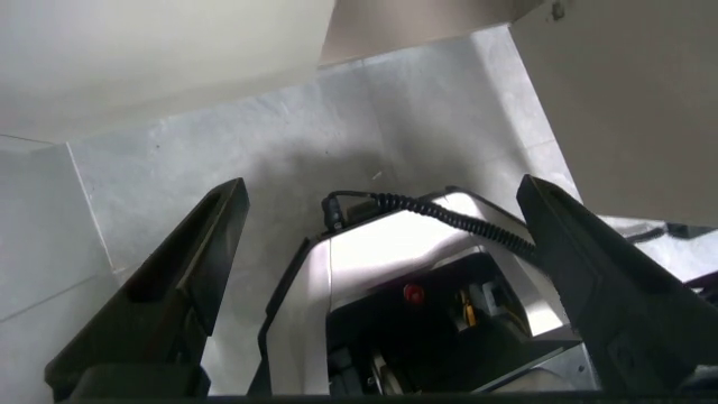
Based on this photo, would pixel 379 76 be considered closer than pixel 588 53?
No

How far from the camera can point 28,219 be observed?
1.582ft

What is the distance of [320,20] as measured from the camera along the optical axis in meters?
0.350

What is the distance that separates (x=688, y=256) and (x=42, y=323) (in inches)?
52.31

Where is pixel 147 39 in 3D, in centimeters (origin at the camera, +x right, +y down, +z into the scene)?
(-16.2, -13.3, 28.1)

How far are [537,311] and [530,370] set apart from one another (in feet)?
0.729

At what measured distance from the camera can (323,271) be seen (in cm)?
49.1

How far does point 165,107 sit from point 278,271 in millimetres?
358

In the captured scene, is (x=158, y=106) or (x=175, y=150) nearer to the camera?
(x=158, y=106)

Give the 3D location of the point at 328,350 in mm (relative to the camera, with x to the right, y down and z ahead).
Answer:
(-38, 193, 502)

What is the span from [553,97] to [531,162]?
20.5 cm

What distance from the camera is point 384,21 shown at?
1.859 ft

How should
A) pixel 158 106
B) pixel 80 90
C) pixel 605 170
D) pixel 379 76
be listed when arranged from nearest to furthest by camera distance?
1. pixel 80 90
2. pixel 158 106
3. pixel 605 170
4. pixel 379 76

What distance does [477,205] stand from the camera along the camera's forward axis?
1.724 ft

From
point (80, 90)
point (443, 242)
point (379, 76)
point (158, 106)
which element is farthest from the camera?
point (379, 76)

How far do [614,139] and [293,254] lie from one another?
57.2cm

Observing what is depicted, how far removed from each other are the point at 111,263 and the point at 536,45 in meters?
0.812

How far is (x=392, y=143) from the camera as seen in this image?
0.723 meters

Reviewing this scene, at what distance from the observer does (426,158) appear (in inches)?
29.21

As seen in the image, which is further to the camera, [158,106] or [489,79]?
[489,79]

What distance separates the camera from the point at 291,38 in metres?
0.371

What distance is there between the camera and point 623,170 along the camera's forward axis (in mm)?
564

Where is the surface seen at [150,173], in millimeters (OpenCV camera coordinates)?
(-354, -64, 629)
